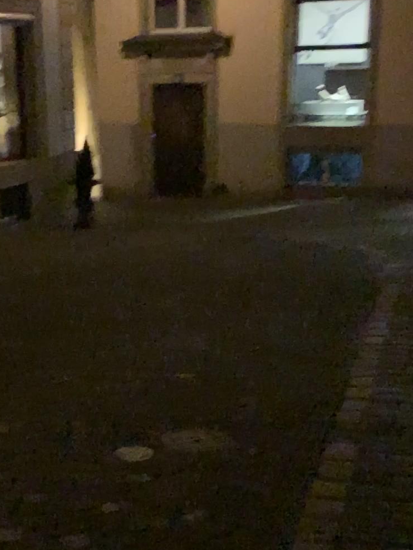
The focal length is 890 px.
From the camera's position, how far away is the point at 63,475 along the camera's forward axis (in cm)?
347

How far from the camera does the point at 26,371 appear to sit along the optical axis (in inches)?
188

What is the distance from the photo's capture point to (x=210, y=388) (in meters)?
4.62

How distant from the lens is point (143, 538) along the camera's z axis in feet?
9.75

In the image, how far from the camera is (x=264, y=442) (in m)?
3.91
